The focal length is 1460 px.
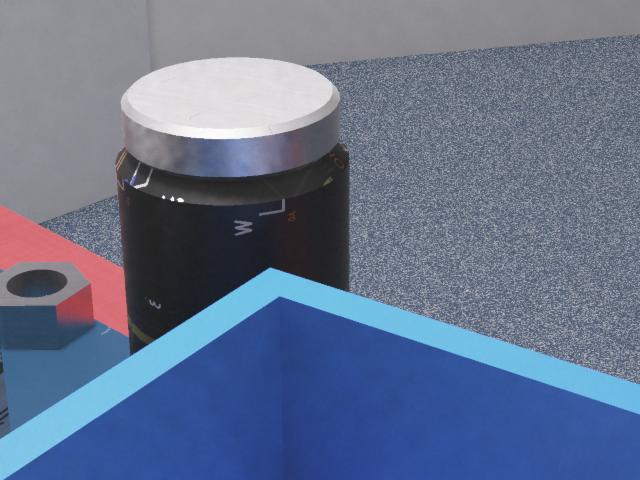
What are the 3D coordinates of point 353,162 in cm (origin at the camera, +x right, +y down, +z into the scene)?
(7.0, -16.2, 304.1)

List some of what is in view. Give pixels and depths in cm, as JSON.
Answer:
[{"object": "nut", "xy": [44, 305], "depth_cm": 48.5}]

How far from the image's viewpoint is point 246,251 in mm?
395

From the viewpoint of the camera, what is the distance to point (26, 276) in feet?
1.666

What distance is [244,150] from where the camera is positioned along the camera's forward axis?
1.263ft

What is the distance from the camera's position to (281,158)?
0.390m

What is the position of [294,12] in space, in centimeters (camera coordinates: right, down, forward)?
(-6.2, -55.0, 352.6)

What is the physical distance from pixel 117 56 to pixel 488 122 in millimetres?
889

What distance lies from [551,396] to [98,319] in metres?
0.229

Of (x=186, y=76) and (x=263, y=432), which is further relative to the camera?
(x=186, y=76)

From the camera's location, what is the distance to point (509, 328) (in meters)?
2.407

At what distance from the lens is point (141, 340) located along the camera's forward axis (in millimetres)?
423

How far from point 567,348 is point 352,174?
78.2 cm

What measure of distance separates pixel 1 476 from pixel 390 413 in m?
0.103

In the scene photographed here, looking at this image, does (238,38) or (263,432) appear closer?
(263,432)

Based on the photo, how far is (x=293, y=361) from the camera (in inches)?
14.67

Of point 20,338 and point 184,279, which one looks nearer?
point 184,279

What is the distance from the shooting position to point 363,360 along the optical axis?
0.358 meters
